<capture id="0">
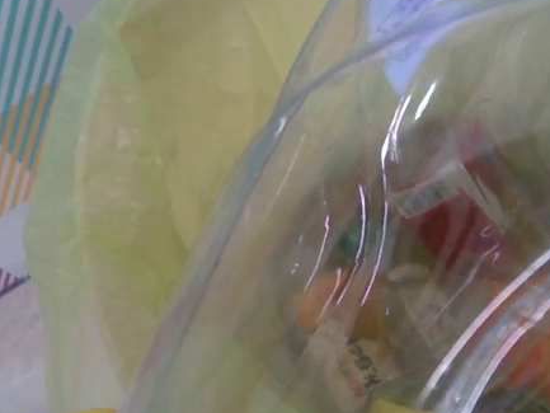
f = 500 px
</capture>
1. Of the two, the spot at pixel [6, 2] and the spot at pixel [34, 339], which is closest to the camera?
From the camera's viewpoint, the closer of the spot at pixel [6, 2] and the spot at pixel [34, 339] is the spot at pixel [6, 2].
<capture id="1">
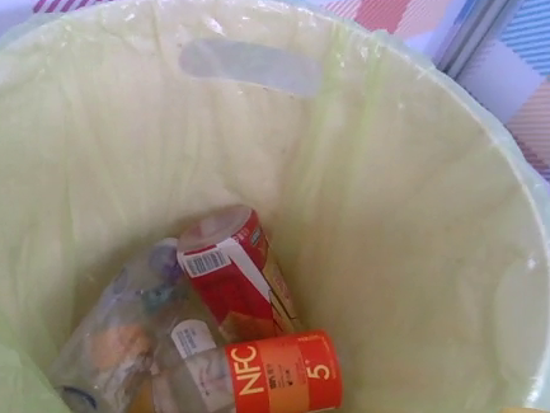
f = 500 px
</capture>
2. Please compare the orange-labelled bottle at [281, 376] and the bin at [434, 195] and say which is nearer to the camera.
Of the orange-labelled bottle at [281, 376] and the bin at [434, 195], the camera is closer to the bin.
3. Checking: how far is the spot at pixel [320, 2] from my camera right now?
Relative to the camera, the spot at pixel [320, 2] sits at a depth of 20.9 inches.
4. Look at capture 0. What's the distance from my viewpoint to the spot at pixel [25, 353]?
The distance from the camera to the spot at pixel [25, 353] is 16.5 inches.
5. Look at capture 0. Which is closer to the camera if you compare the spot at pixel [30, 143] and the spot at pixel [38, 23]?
From the camera's viewpoint, the closer of the spot at pixel [30, 143] and the spot at pixel [38, 23] is the spot at pixel [38, 23].
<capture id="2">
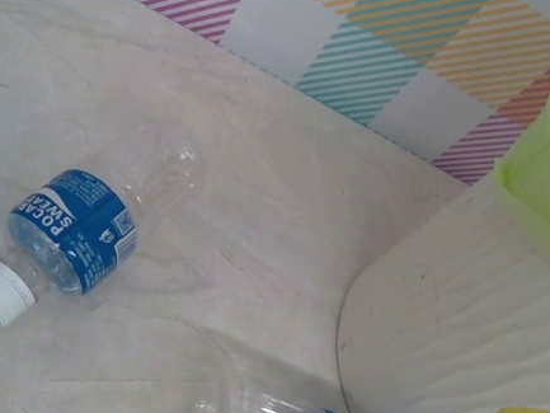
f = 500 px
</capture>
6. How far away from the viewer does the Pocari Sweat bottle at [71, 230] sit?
The depth of the Pocari Sweat bottle at [71, 230] is 10.1 inches.
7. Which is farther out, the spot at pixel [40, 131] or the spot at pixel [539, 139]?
Comparing how far the spot at pixel [40, 131] and the spot at pixel [539, 139] are from the camera, the farther is the spot at pixel [40, 131].
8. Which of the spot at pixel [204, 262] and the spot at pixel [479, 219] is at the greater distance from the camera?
Between the spot at pixel [479, 219] and the spot at pixel [204, 262], the one that lies farther from the camera is the spot at pixel [204, 262].
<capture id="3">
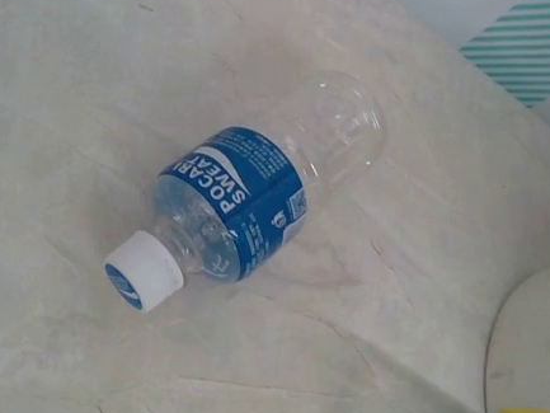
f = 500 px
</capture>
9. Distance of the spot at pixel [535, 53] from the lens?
The depth of the spot at pixel [535, 53] is 16.9 inches.
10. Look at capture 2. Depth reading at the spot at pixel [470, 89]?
The picture puts the spot at pixel [470, 89] at a depth of 19.3 inches.
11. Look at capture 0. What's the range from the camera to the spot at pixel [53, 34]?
The range from the camera to the spot at pixel [53, 34] is 12.2 inches.
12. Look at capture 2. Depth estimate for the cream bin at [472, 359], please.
From the look of it, the cream bin at [472, 359] is 10.5 inches from the camera.
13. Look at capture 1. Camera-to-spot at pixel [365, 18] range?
The distance between the lens and the spot at pixel [365, 18] is 23.7 inches.
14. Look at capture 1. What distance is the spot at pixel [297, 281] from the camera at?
From the lens, the spot at pixel [297, 281] is about 16.8 inches away.
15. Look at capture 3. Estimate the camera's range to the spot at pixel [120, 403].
The distance between the lens and the spot at pixel [120, 403] is 8.6 inches.
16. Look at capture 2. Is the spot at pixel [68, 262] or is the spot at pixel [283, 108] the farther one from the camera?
Out of the spot at pixel [68, 262] and the spot at pixel [283, 108], the one further from the camera is the spot at pixel [283, 108].
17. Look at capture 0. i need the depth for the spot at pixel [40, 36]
Relative to the camera, the spot at pixel [40, 36] sits at a depth of 12.0 inches.
